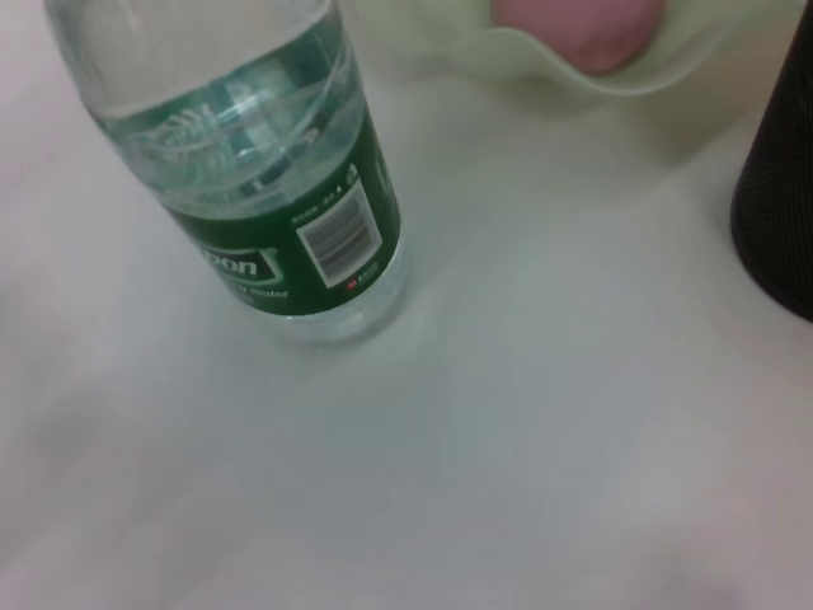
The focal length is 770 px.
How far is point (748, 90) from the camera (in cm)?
27.7
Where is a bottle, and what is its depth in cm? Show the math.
Position in the image: (286, 191)
Edges: (144, 184), (369, 117)
Span in the image = √((369 - 144)² + (184 - 117)²) = 235 px
Actual span ≈ 5.6 cm
Distance from the camera = focal length · actual span / span in the image = 770 · 5.6 / 235 = 18.3 cm
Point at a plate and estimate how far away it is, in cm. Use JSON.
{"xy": [534, 65], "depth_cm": 25.7}
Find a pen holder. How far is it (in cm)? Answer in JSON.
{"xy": [781, 191], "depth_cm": 20.8}
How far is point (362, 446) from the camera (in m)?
0.238
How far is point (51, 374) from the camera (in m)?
0.267
